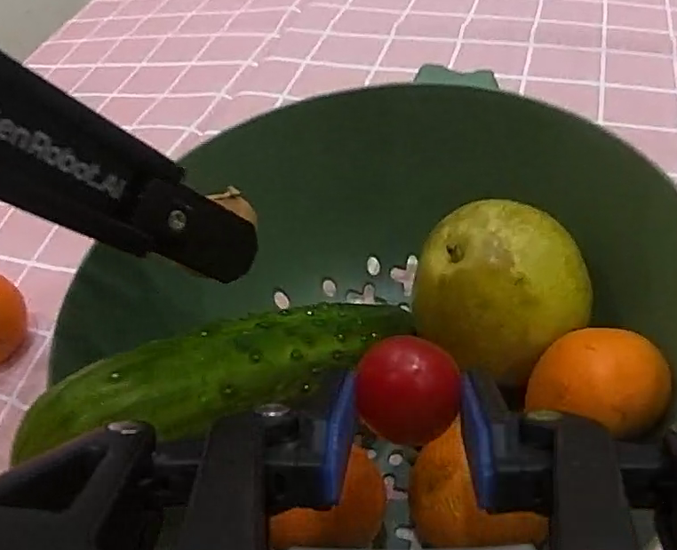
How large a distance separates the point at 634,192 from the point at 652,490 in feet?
0.452

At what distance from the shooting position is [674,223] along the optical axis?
0.183 m

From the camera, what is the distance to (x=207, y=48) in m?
0.461

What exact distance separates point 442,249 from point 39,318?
0.691 ft

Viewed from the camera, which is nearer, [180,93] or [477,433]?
[477,433]

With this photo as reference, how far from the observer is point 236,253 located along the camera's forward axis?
151 millimetres

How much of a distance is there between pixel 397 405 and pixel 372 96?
147 millimetres

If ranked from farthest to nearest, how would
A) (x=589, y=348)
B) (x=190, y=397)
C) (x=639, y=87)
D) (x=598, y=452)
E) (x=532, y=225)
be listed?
(x=639, y=87)
(x=532, y=225)
(x=589, y=348)
(x=190, y=397)
(x=598, y=452)

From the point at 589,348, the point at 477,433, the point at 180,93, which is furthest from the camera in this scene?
the point at 180,93

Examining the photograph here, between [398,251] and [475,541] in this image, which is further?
[398,251]

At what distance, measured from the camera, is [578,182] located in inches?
8.57

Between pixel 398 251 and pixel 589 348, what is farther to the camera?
pixel 398 251

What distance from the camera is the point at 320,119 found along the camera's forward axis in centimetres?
24.7

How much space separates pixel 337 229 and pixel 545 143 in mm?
92

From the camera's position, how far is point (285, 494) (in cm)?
9.2

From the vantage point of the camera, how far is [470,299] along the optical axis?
19.8 centimetres

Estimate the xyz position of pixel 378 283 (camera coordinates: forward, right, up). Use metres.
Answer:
(0.282, 0.017, -0.004)

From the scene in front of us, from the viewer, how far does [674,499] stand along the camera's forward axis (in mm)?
78

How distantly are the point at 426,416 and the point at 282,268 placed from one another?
0.151 metres

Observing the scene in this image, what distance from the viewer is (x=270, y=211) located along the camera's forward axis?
0.259 metres

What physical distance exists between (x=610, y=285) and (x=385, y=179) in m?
0.098

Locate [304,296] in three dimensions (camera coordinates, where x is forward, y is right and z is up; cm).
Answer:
(27.9, -1.4, -0.9)

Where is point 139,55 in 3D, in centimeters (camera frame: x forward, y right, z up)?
(47.7, -15.6, 16.5)
